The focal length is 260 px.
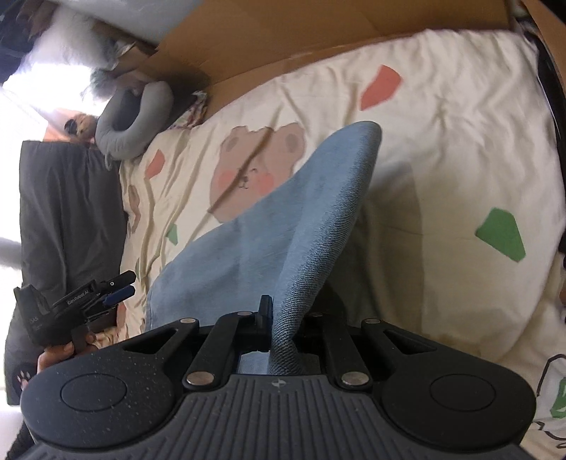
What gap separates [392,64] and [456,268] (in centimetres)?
28.1

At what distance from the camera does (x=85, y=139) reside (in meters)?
0.679

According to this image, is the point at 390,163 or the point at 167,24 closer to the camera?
the point at 390,163

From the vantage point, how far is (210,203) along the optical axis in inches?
18.99

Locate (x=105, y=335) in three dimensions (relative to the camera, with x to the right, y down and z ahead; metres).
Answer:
(-0.582, 0.328, 0.706)

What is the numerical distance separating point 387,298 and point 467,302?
0.083 m

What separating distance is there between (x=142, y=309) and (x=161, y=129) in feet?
1.599

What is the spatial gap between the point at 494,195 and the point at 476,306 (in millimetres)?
105

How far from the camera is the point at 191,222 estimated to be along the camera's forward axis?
519 millimetres

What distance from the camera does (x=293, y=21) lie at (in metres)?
0.358

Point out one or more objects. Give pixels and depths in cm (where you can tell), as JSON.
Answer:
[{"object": "sheet", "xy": [442, 142], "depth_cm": 22.9}, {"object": "denim", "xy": [283, 226]}]

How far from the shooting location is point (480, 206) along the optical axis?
0.633 ft

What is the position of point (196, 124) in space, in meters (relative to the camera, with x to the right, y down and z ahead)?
(-0.219, -0.309, 0.643)

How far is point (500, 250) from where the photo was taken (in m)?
0.172

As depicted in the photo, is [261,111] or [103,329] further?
[103,329]

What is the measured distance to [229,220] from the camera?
43.7 centimetres

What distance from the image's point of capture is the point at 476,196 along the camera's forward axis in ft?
0.647

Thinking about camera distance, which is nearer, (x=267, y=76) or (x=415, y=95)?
(x=415, y=95)
